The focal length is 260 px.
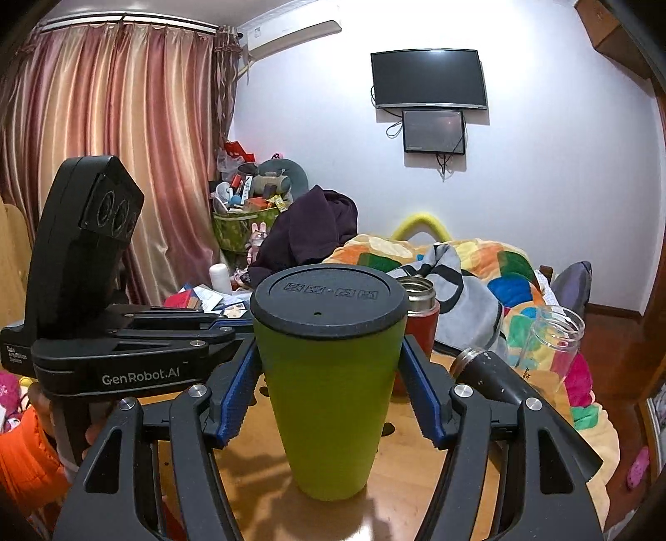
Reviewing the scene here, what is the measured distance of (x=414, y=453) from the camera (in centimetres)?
18.8

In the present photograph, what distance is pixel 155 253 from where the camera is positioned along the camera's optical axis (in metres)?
1.517

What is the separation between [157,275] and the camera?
1545 millimetres

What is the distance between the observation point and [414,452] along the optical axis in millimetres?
188

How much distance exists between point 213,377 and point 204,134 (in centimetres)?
226.8

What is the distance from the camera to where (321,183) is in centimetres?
189.2

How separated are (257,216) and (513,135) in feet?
5.900

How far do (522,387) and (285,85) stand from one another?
2.302 meters

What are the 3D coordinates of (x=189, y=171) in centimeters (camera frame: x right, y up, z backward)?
(-103.8, 78.9, -162.3)

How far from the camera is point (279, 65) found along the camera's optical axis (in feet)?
5.248

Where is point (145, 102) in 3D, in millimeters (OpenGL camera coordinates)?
(-1331, 1275, -1203)

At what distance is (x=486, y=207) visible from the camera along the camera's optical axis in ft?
4.605

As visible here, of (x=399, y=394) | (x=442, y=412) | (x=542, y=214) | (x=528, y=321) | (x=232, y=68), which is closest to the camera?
(x=442, y=412)

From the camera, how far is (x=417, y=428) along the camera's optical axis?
0.710 feet

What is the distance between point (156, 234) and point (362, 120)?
1.650m

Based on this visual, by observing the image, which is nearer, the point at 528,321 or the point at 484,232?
the point at 528,321

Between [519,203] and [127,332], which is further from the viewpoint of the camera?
[519,203]

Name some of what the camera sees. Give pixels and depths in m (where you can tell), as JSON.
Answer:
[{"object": "green cup", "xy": [333, 399], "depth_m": 0.089}, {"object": "black lid", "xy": [328, 300], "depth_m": 0.095}, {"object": "black bottle", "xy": [495, 379], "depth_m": 0.192}, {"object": "clear glass jar", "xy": [549, 345]}, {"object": "wooden table", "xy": [416, 478], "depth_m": 0.161}]
